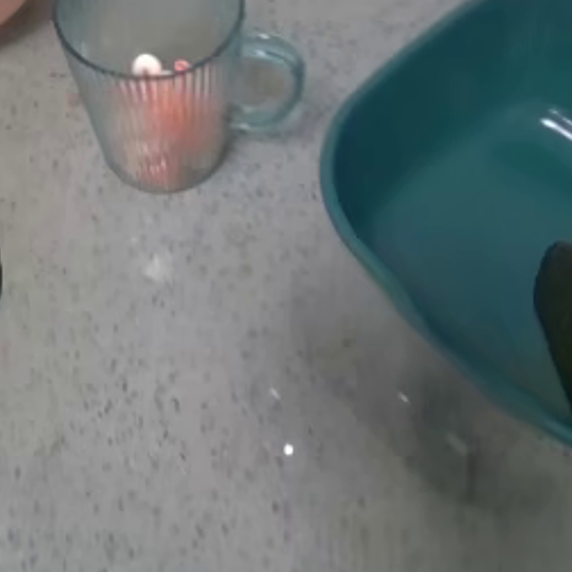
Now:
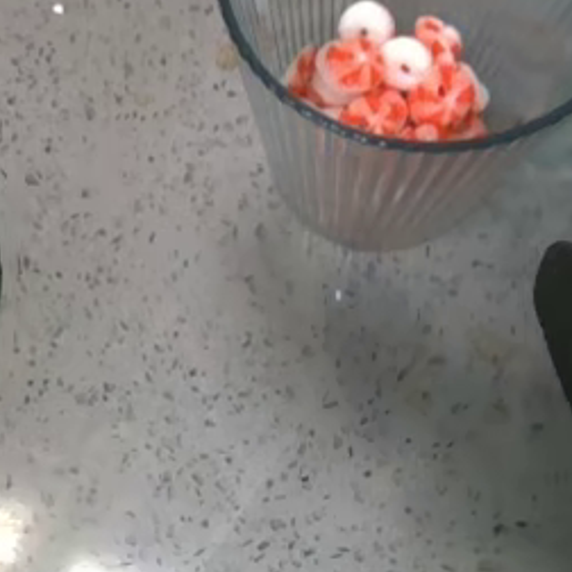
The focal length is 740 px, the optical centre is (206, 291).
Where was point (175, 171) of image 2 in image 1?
[48, 163]
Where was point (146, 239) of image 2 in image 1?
[32, 202]
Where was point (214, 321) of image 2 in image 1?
[77, 243]
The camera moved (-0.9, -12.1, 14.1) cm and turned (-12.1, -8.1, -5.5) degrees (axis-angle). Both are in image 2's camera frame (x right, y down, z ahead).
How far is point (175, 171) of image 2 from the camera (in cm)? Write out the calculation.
Same point in image 1: (48, 163)
Lens distortion: small
With the camera's turn undone = (48, 163) rotated by (12.1, 8.1, 5.5) degrees = (170, -13)
Parallax in y = -13 - 171 = -184 px
Pixels from centre = -13 - 291 = -304 px
Depth = (focal length × move down - pixels from centre × move ahead) / parallax = (740 × (-12.1) - (-304) × 14.1) / (-184) = (-8954 - (-4286.4)) / (-184) = -4667.6 / (-184) = 25.4 cm
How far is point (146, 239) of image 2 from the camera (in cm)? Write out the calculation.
Same point in image 1: (32, 202)
Lens distortion: small
With the camera's turn undone = (32, 202) rotated by (12.1, 8.1, 5.5) degrees = (151, 29)
Parallax in y = 29 - 239 = -210 px
Pixels from centre = 29 - 291 = -262 px
Depth = (focal length × move down - pixels from centre × move ahead) / parallax = (740 × (-12.1) - (-262) × 14.1) / (-210) = (-8954 - (-3694.2)) / (-210) = -5259.8 / (-210) = 25.0 cm
